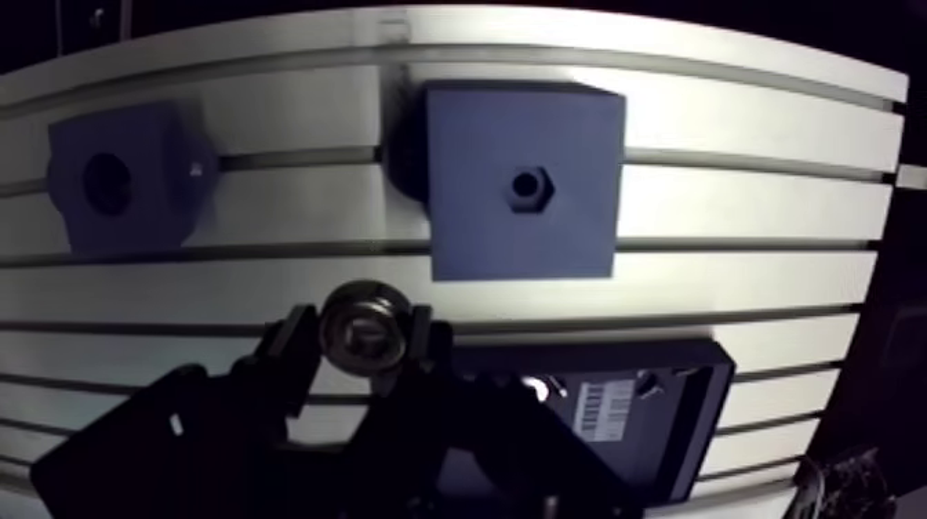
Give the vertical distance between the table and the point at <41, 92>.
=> 0 mm
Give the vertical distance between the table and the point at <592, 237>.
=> 70 mm
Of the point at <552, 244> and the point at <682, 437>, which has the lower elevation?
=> the point at <682, 437>
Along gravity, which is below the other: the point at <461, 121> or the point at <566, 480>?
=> the point at <461, 121>
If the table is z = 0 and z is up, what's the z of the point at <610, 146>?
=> 71 mm
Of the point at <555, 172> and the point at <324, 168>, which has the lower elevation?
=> the point at <324, 168>
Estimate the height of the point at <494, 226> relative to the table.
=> 70 mm
